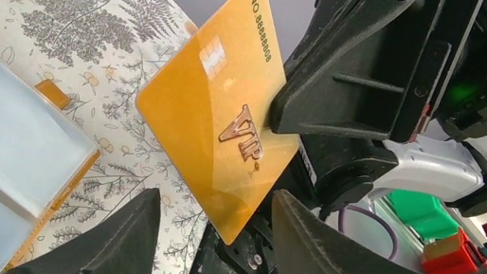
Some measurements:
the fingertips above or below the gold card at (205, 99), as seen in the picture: Below.
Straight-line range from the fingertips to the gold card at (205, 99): 5 cm.
